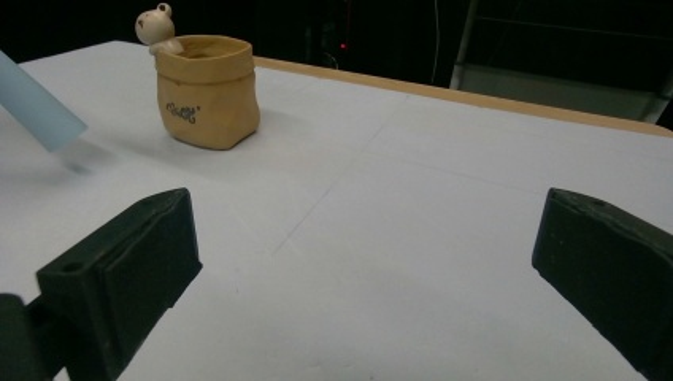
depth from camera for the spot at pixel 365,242 208 millimetres.
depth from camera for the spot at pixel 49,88 400 millimetres.
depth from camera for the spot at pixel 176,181 255 millimetres.
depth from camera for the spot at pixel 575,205 79 millimetres.
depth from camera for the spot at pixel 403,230 216 millimetres.
